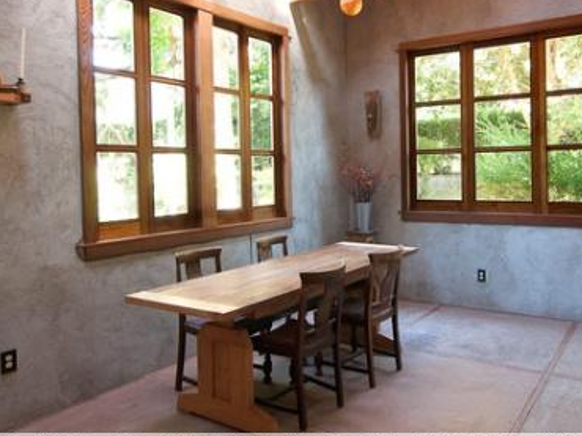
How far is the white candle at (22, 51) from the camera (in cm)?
289.5
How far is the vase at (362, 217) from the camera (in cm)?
541.4
